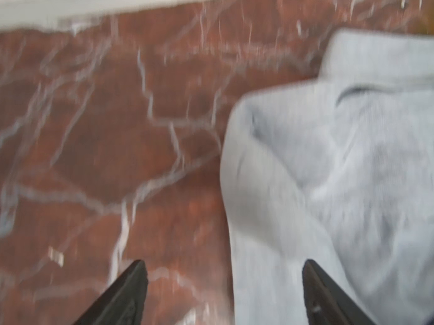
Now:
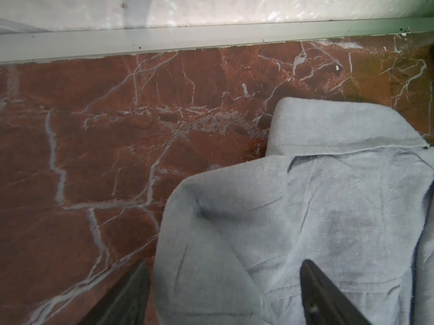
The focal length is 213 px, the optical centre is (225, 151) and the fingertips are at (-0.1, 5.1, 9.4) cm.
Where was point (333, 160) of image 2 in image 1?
[386, 96]
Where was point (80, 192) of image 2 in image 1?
[163, 113]
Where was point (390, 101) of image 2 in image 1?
out of view
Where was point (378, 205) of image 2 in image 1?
[431, 140]
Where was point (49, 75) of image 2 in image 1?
[137, 22]
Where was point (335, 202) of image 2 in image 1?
[383, 134]
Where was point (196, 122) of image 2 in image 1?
[252, 60]
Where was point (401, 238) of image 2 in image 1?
out of view
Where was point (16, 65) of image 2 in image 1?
[115, 14]
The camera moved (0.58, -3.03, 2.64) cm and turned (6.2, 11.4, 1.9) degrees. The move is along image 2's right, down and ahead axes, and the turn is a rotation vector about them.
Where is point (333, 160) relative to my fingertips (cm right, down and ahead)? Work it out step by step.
Same point in image 1: (386, 96)
Lens distortion: small, but non-square pixels can throw off triangulation
Depth by eye ~ 15.1 cm
Right of the camera = (x - centre x) * depth / focal length = (333 - 225) * 15.1 / 213 = 7.7 cm
Down from the camera = (y - centre y) * depth / focal length = (160 - 151) * 15.1 / 213 = 0.6 cm
Offset = (right, down, depth) - fingertips = (7.7, 0.6, 15.1) - (-0.1, 5.1, 9.4) = (7.8, -4.5, 5.7) cm
Would closing now pinch that exact spot? no
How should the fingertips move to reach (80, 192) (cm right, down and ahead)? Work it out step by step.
Same point in image 1: (163, 113)
Lens distortion: small, but non-square pixels can throw off triangulation
Depth by eye ~ 12.2 cm
Right of the camera = (x - centre x) * depth / focal length = (80 - 225) * 12.2 / 213 = -8.3 cm
Down from the camera = (y - centre y) * depth / focal length = (192 - 151) * 12.2 / 213 = 2.3 cm
Offset = (right, down, depth) - fingertips = (-8.3, 2.3, 12.2) - (-0.1, 5.1, 9.4) = (-8.2, -2.8, 2.8) cm
Would closing now pinch that exact spot? no
